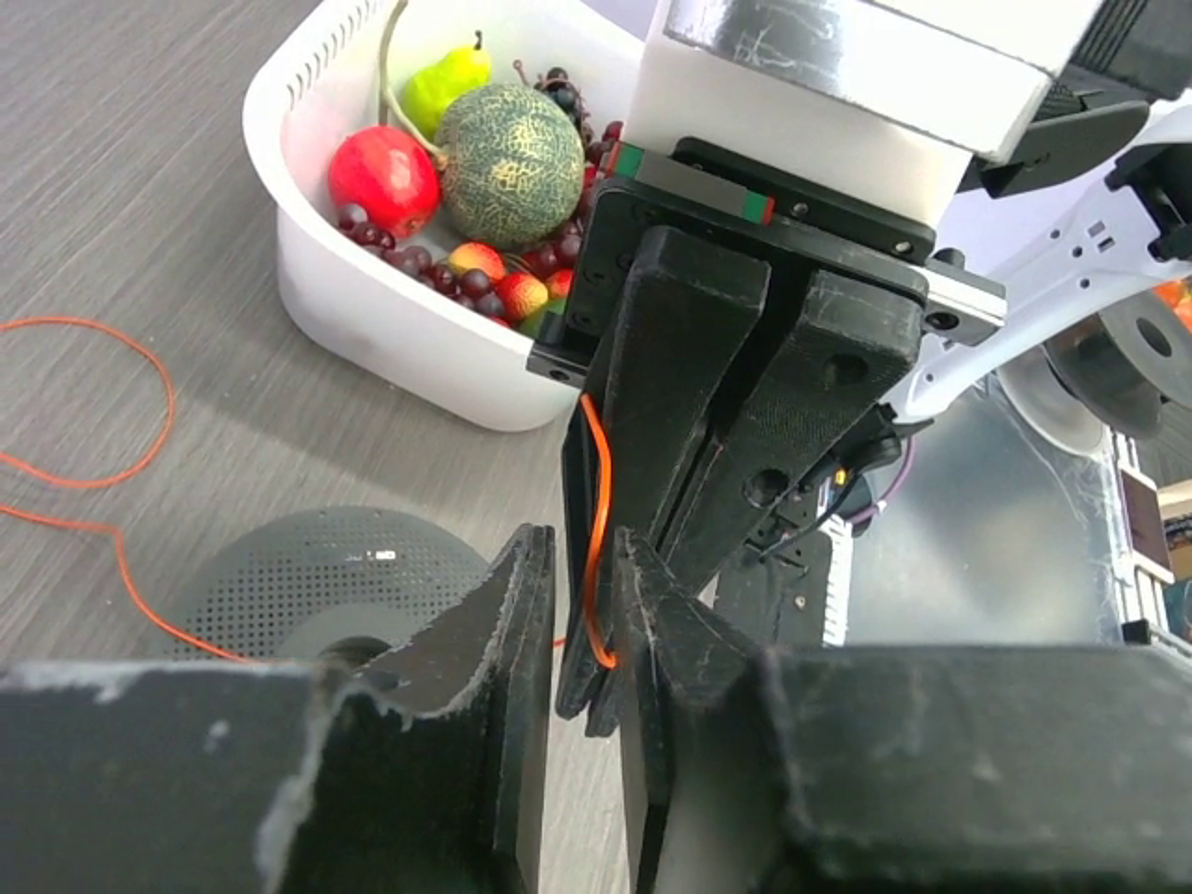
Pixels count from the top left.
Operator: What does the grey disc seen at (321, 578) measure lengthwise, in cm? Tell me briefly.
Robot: Maybe 15.8 cm.
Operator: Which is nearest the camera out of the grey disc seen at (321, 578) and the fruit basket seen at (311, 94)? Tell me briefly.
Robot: It's the grey disc.
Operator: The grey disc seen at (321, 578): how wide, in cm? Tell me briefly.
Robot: Looks like 7.2 cm.
